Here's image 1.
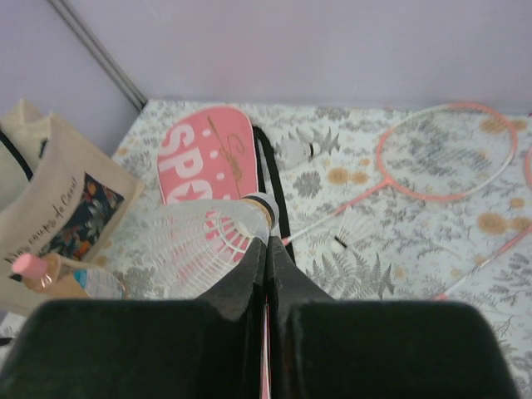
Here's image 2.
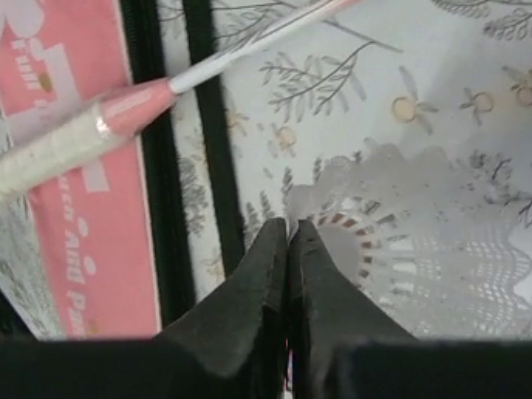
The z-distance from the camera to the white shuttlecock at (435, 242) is 200 mm.
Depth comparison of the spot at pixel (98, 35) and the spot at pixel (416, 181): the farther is the spot at pixel (98, 35).
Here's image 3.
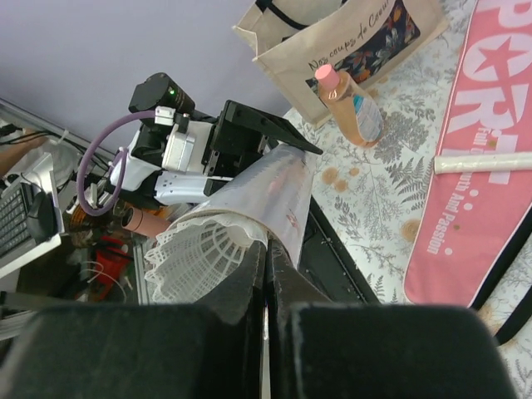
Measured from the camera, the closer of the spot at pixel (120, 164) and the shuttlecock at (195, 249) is the shuttlecock at (195, 249).
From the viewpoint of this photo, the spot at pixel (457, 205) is 503 mm away.
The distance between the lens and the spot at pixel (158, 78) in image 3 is 396 mm.
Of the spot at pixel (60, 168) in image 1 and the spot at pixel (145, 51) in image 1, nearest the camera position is the spot at pixel (60, 168) in image 1.
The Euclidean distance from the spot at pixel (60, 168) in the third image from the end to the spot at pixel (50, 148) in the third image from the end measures 37 mm.
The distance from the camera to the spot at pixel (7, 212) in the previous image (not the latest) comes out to 500 mm.
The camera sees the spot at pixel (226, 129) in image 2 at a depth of 258 mm.
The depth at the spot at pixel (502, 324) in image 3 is 431 mm.
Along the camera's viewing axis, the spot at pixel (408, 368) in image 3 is 29 mm out.
